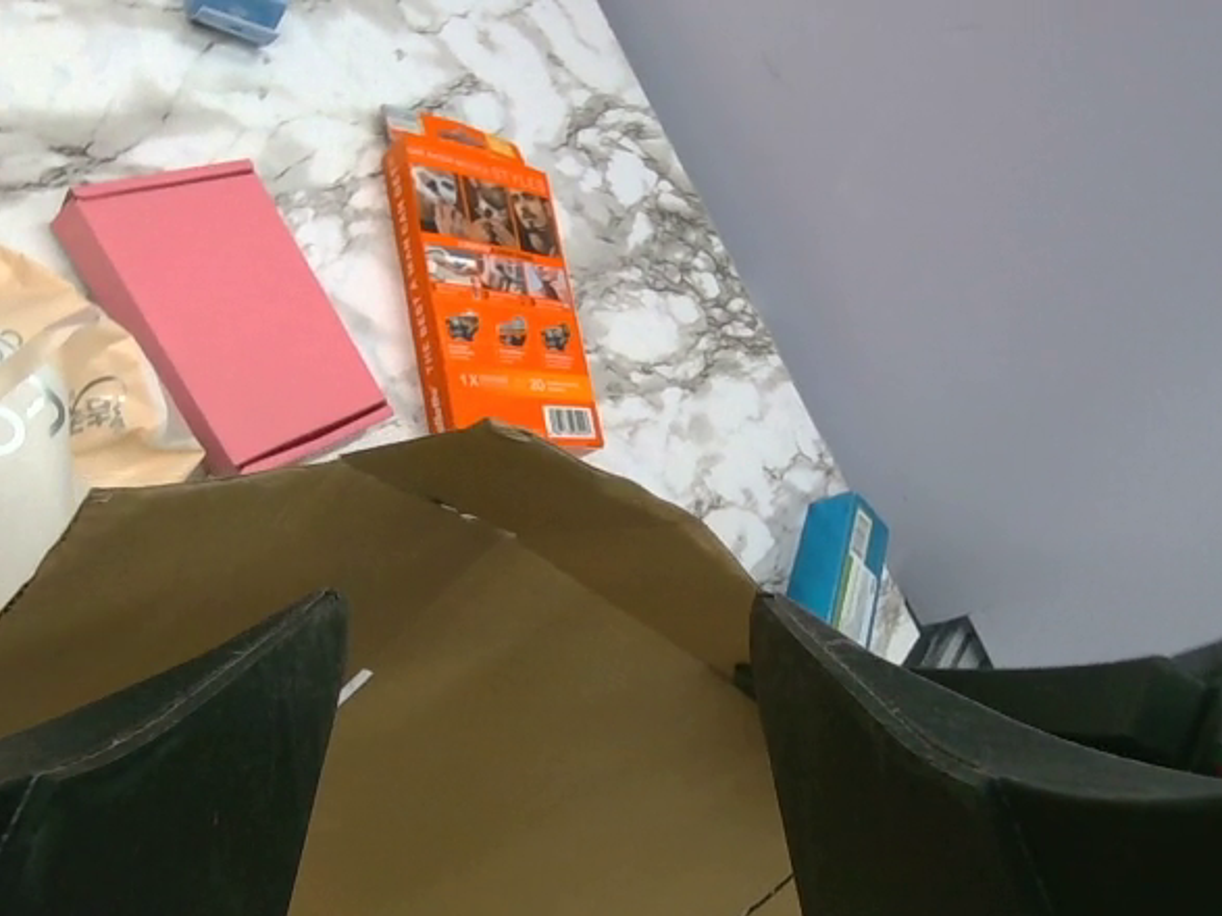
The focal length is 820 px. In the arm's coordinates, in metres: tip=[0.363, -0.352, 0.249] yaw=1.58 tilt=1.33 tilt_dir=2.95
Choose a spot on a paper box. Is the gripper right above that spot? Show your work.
Paper box: pixel (188, 255)
Spot straight below the gripper: (185, 731)
Gap right in the image ≈ -0.039 m
Gap up in the image ≈ 0.184 m
Image right, in the arm's axes = (cos(yaw), sin(yaw)) = (cos(1.58), sin(1.58)) = (-0.009, 1.000)
Image up, in the arm's axes = (-sin(yaw), cos(yaw)) = (-1.000, -0.009)
Move = gap right × image right + gap up × image up = -0.039 × (-0.009, 1.000) + 0.184 × (-1.000, -0.009) = (-0.184, -0.041) m
Target = tip + move = (0.363, -0.352) + (-0.184, -0.041) = (0.179, -0.393) m
Length of the move = √((-0.184)² + (-0.041)²) = 0.189 m
Lined up (within 0.02 m)? 0.189 ≥ 0.02, so no
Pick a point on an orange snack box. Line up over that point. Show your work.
Orange snack box: pixel (498, 342)
Spot straight below the gripper: (185, 731)
Gap right in the image ≈ 0.114 m
Gap up in the image ≈ 0.206 m
Image right, in the arm's axes = (cos(yaw), sin(yaw)) = (cos(1.58), sin(1.58)) = (-0.009, 1.000)
Image up, in the arm's axes = (-sin(yaw), cos(yaw)) = (-1.000, -0.009)
Move = gap right × image right + gap up × image up = 0.114 × (-0.009, 1.000) + 0.206 × (-1.000, -0.009) = (-0.207, 0.112) m
Target = tip + move = (0.363, -0.352) + (-0.207, 0.112) = (0.156, -0.240) m
Length of the move = √((-0.207)² + 0.112²) = 0.235 m
Already lined up (within 0.02 m)? 0.235 ≥ 0.02, so no
